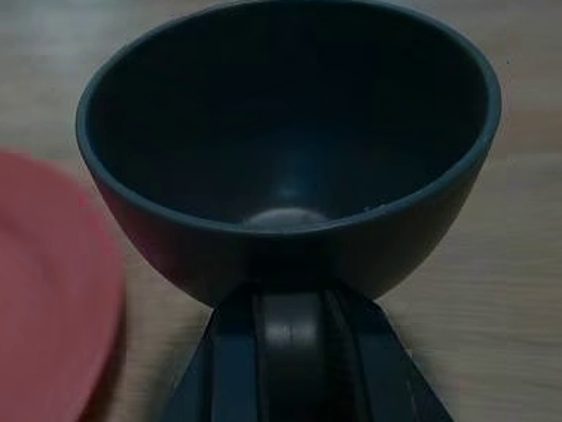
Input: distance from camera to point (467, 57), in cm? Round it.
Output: 12
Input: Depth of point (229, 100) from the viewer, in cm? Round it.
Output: 16
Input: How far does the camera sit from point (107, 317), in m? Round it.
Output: 0.20
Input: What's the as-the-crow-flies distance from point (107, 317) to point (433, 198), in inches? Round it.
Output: 5
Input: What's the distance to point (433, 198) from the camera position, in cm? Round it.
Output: 10
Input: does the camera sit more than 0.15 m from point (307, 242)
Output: No.
